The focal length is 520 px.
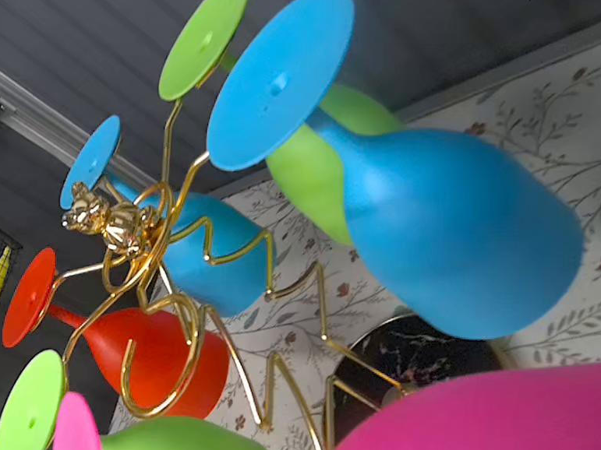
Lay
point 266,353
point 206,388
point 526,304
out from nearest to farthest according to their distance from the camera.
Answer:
point 526,304, point 206,388, point 266,353

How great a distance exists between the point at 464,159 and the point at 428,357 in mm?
248

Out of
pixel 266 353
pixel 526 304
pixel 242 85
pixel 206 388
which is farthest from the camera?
pixel 266 353

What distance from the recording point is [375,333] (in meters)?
0.516

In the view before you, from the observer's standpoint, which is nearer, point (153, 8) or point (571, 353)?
point (571, 353)

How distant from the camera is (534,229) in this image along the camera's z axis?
27.1 centimetres

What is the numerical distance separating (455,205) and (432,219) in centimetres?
1.0

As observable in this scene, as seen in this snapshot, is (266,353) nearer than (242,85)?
No

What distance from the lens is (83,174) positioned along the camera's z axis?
0.376m

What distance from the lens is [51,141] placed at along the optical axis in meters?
0.812

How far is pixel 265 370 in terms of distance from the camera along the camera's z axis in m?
0.600

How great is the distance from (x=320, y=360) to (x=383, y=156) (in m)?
0.344

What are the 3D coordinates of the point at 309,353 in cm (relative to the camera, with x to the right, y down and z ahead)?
(0.6, 12.7, 57.8)

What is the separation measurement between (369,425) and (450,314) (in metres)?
0.160

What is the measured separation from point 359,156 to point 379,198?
19mm

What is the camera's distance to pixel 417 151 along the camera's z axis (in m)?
0.257

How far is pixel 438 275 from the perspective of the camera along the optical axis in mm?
261

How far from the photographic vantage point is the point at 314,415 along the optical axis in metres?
0.530

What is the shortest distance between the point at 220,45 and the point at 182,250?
0.452 ft

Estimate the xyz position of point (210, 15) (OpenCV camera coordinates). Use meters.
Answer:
(-0.055, -0.114, 0.322)

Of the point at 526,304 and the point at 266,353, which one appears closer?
the point at 526,304

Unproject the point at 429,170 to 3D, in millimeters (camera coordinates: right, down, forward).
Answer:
(48, -20, 255)

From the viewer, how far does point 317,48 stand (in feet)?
0.723
